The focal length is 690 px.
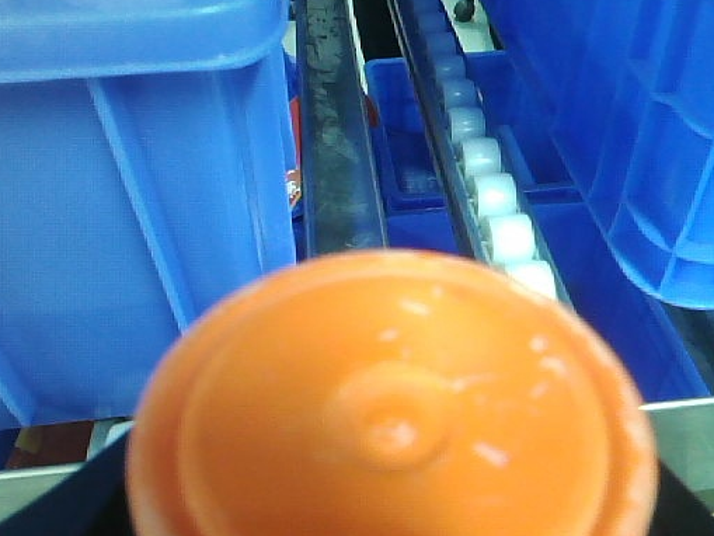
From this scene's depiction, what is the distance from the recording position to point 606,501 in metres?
0.073

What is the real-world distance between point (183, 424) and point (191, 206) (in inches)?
5.16

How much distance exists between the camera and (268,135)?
20.4cm

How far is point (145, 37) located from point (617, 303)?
787 millimetres

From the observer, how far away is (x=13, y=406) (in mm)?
269

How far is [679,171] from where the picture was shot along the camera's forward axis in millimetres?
266

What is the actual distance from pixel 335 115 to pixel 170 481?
1.015ft

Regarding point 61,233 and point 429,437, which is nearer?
point 429,437

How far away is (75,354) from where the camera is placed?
25.3 cm

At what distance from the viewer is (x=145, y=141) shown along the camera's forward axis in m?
0.184

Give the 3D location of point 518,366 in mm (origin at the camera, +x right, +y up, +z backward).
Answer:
(19, -12, -83)

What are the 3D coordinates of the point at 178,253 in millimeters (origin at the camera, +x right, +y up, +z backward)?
(-55, 5, -216)

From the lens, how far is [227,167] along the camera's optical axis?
0.192 meters

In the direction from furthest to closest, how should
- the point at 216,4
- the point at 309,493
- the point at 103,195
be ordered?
the point at 103,195, the point at 216,4, the point at 309,493

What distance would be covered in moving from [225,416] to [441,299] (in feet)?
0.095

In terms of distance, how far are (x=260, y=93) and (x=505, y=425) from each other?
13.6cm

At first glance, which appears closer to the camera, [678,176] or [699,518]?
[699,518]

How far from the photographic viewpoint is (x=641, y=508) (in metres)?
0.074

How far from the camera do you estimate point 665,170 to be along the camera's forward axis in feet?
0.900

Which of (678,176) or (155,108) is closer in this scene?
(155,108)

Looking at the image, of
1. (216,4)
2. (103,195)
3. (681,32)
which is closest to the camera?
(216,4)

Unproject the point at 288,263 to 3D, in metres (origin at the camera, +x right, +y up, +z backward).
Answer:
(-0.024, 0.002, -0.244)

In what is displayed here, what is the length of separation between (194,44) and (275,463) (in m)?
0.115
